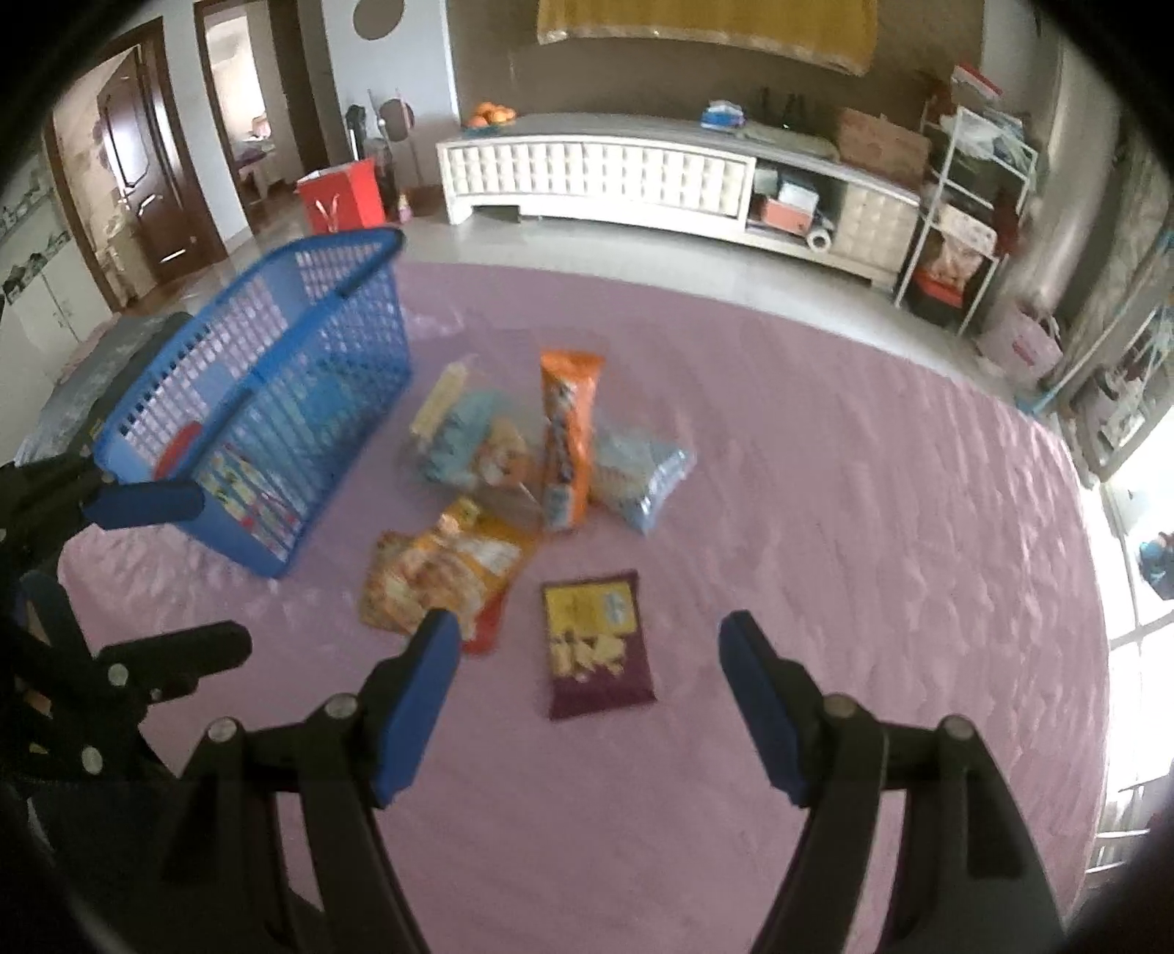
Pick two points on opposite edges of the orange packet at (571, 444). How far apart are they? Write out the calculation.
Physical size ≈ 9.9 cm
Opposite edges: (571, 351), (571, 528)
Size in pixels = 528 - 351 = 177 px
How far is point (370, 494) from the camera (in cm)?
28.4
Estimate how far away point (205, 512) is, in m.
0.170
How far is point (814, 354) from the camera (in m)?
0.360
